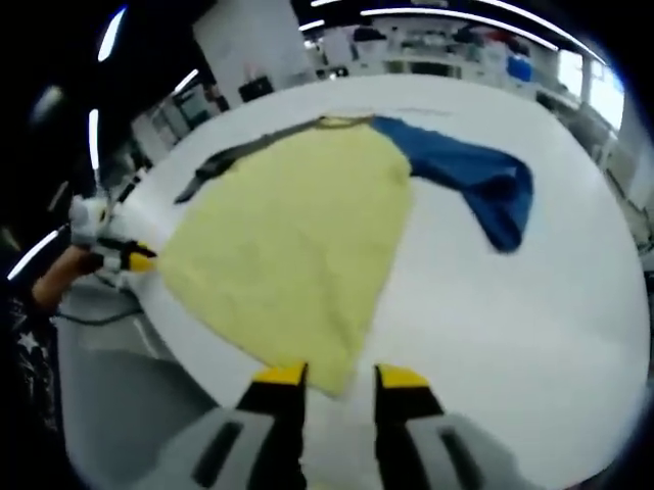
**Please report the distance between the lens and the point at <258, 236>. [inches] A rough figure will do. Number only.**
9

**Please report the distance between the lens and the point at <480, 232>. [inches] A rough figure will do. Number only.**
7

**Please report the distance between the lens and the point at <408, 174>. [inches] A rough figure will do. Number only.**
9

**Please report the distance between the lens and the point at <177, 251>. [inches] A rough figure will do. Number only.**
11

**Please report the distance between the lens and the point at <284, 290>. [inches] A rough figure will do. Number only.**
7

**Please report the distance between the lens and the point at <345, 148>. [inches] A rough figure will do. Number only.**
12

